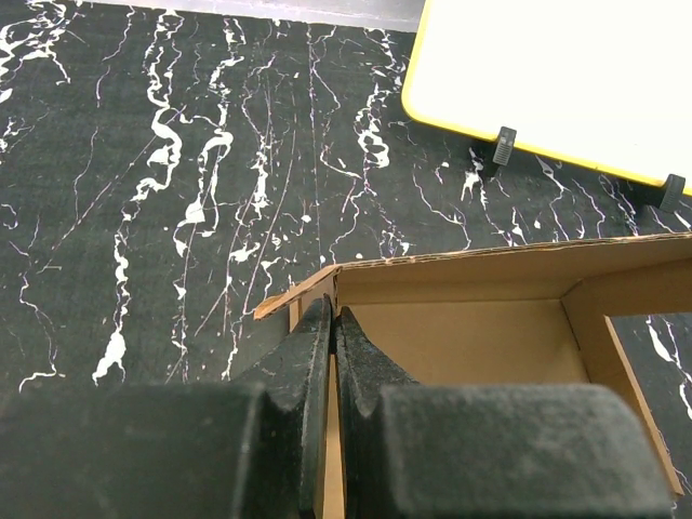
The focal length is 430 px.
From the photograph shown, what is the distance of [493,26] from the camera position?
34.4 cm

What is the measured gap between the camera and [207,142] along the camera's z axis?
13.36 inches

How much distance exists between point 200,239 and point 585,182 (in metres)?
0.335

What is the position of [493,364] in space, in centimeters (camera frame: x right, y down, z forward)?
(10.0, 6.6, 27.3)

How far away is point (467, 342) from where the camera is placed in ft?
0.911

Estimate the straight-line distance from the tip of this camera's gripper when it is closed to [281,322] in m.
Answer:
0.128

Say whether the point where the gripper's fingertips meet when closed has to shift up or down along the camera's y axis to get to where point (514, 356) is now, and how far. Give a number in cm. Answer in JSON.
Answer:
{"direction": "down", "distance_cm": 4.3}

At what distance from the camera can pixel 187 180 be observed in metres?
0.317

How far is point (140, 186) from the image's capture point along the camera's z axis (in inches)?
12.14

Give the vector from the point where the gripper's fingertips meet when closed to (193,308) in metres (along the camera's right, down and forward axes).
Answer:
(-0.090, 0.010, 0.118)

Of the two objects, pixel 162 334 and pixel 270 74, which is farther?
pixel 270 74

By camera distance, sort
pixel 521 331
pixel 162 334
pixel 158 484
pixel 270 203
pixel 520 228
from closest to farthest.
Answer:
pixel 158 484 → pixel 162 334 → pixel 521 331 → pixel 270 203 → pixel 520 228

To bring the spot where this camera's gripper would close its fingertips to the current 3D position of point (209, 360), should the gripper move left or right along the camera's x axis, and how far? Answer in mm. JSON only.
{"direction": "left", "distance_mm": 75}

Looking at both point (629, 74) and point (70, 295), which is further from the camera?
point (629, 74)

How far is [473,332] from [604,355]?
82mm

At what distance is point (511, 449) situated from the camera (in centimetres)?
3.1

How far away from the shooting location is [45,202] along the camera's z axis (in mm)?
291

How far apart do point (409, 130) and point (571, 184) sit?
152 mm

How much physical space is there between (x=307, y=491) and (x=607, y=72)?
0.412 meters

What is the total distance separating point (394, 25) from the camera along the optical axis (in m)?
0.458

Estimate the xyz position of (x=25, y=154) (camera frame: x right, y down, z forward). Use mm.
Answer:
(-230, -80, 308)

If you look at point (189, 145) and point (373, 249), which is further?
point (189, 145)

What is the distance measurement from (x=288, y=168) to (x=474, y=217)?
0.154 meters

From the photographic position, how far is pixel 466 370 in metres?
0.269

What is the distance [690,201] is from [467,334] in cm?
28.1

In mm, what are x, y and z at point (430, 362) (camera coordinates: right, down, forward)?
(59, 64, 268)

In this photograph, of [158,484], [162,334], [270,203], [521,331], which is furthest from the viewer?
[270,203]
